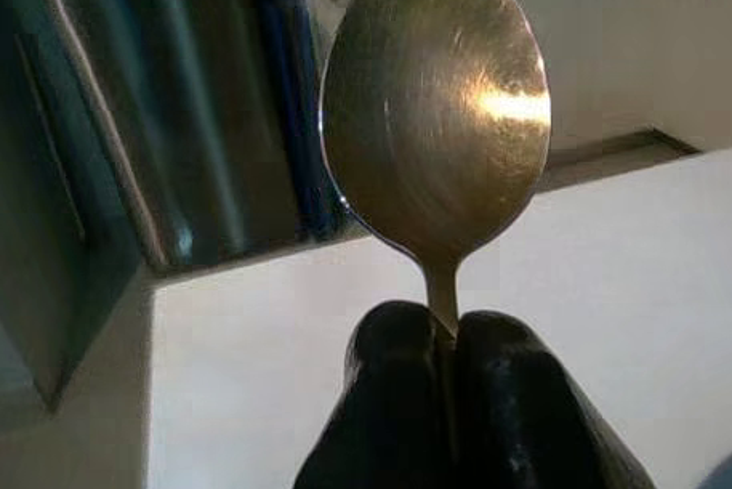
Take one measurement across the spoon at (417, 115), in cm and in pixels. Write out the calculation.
Physical size ≈ 4.2 cm
Edges: (328, 66), (535, 180)
Apparent size = √((535 − 328)² + (180 − 66)²) = 236 px
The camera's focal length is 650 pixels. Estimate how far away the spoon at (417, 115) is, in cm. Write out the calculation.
Depth = focal length × physical size ÷ apparent size = 650 × 4.2 ÷ 236 = 11.6 cm
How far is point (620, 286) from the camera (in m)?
0.333
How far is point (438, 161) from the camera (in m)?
0.113
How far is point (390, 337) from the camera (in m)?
0.084
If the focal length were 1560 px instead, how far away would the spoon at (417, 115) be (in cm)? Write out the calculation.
Depth = focal length × physical size ÷ apparent size = 1560 × 4.2 ÷ 236 = 27.8 cm
